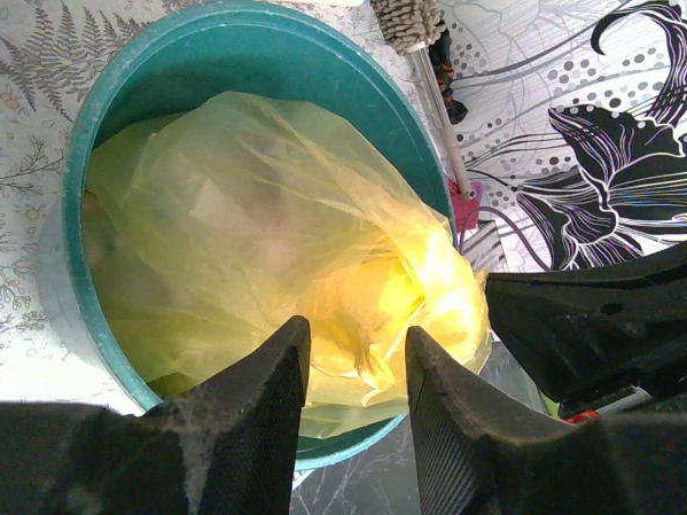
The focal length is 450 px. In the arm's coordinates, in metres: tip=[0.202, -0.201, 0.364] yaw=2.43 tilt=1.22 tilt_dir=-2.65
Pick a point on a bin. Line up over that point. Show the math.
Bin: at (75, 219)
Where the gripper would land: (83, 340)
Error right in the picture ~ -0.071 m
Error up in the picture ~ 0.036 m
Picture right, in the arm's axes = (cos(yaw), sin(yaw)) = (cos(2.43), sin(2.43)) = (-0.757, 0.653)
Picture up, in the arm's axes = (-sin(yaw), cos(yaw)) = (-0.653, -0.757)
Move = error right * picture right + error up * picture up = -0.071 * (-0.757, 0.653) + 0.036 * (-0.653, -0.757) = (0.030, -0.074) m
New position = tip + move = (0.202, -0.201) + (0.030, -0.074) = (0.232, -0.275) m
Length of the move = sqrt(0.030**2 + (-0.074)**2) = 0.080 m
Lined up to begin with (within 0.02 m)? 0.080 >= 0.02, so no
